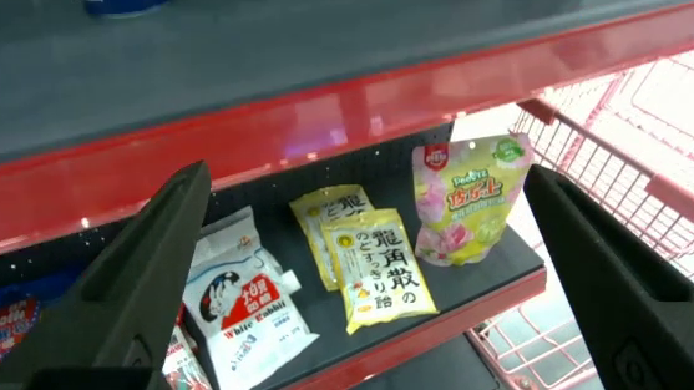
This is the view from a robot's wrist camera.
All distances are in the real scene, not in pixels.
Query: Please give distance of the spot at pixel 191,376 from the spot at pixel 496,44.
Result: 491 mm.
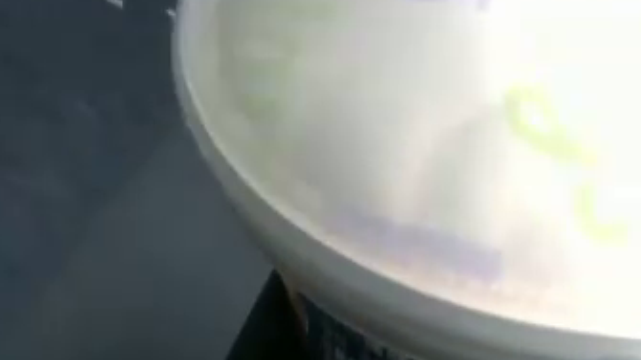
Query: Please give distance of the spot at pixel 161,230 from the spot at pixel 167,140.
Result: 61 mm.
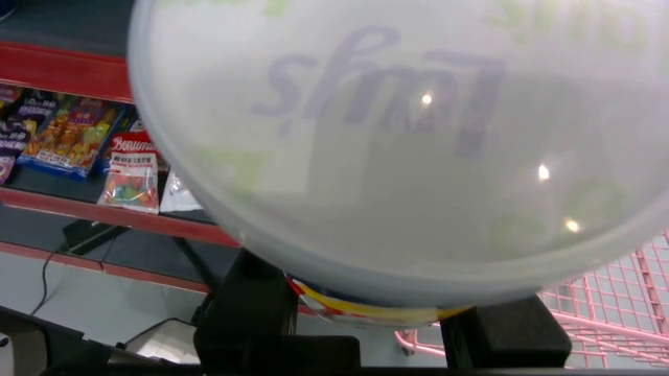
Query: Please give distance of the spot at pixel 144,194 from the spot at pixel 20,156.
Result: 294 mm.
